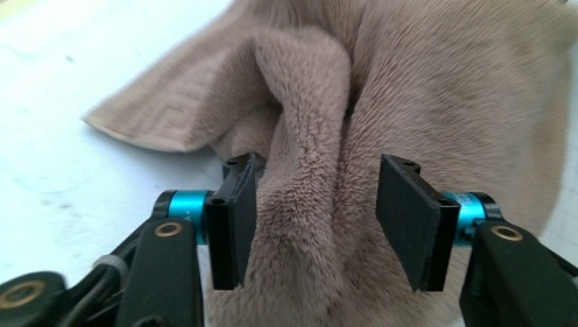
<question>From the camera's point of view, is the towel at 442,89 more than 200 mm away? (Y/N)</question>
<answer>N</answer>
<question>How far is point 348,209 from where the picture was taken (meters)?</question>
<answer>0.129 m</answer>
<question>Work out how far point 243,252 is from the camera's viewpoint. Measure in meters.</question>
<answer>0.082 m</answer>
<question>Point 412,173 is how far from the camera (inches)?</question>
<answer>3.5 in</answer>
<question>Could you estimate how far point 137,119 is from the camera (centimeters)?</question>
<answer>21.6 cm</answer>
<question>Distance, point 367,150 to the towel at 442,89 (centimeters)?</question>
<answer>4.6 cm</answer>
